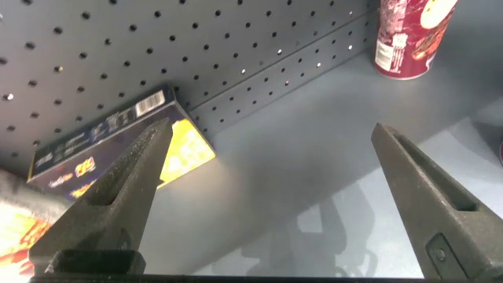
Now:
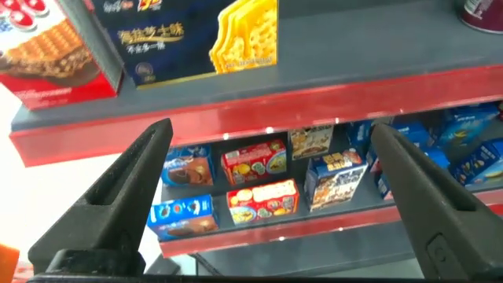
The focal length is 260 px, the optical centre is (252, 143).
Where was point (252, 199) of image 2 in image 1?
out of view
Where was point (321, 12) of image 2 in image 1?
[310, 201]
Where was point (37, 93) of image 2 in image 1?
out of view
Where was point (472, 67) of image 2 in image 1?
out of view
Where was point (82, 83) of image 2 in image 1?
out of view
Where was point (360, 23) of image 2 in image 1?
[370, 215]
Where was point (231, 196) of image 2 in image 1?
out of view
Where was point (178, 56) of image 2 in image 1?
out of view
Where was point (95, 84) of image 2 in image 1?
out of view
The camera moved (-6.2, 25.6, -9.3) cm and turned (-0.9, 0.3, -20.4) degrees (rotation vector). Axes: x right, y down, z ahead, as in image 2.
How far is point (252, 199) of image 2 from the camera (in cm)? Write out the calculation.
Same point in image 1: out of view, so can't triangulate
Depth ≈ 57.3 cm
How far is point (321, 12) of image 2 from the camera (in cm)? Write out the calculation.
Same point in image 1: (310, 201)
Lens distortion: small
Without the rotation = (310, 201) rotated by (0.9, -0.3, 20.4) degrees = (285, 213)
Disparity in y = 213 - 12 = 201 px
Pixels from centre = 213 - 143 = 70 px
Depth = (focal length * move down - pixels from centre * move ahead) / disparity = (260 * 25.6 - 70 * (-9.3)) / 201 = (6656 - (-651)) / 201 = 7307 / 201 = 36.4 cm
